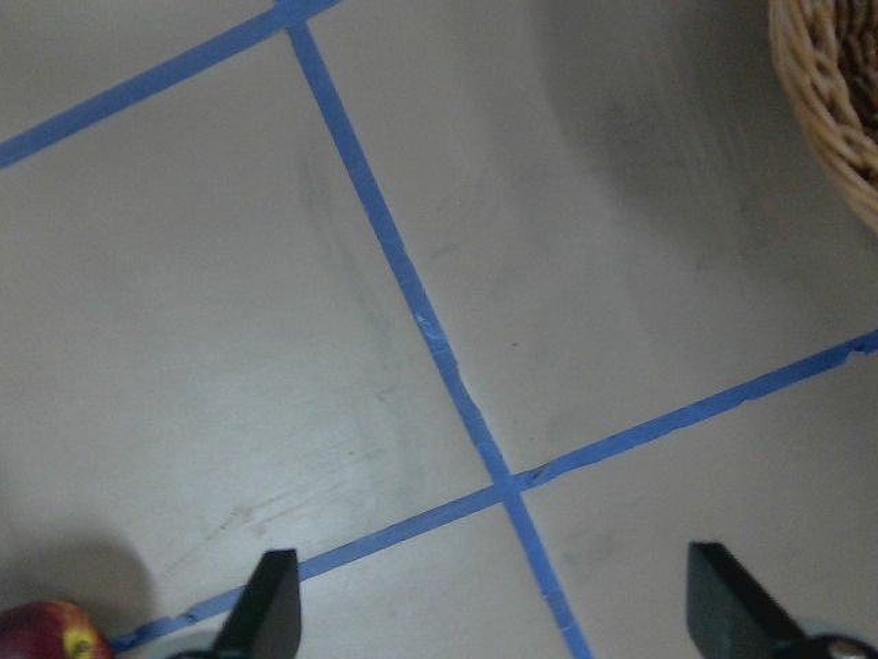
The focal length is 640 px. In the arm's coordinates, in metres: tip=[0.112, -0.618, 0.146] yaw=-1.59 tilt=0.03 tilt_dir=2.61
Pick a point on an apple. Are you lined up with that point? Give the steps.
Apple: at (37, 630)
Going straight down, the gripper lands at: (472, 407)
Error right in the picture ≈ -0.206 m
Error up in the picture ≈ -0.098 m
Picture right, in the arm's axes = (cos(yaw), sin(yaw)) = (cos(-1.59), sin(-1.59)) = (-0.019, -1.000)
Picture up, in the arm's axes = (-sin(yaw), cos(yaw)) = (1.000, -0.019)
Move = error right · picture right + error up · picture up = -0.206 · (-0.019, -1.000) + (-0.098) · (1.000, -0.019) = (-0.094, 0.208) m
New position = tip + move = (0.112, -0.618) + (-0.094, 0.208) = (0.018, -0.410) m
Distance to move = √((-0.094)² + 0.208²) = 0.228 m
Lined up (within 0.02 m)? 0.228 ≥ 0.02, so no
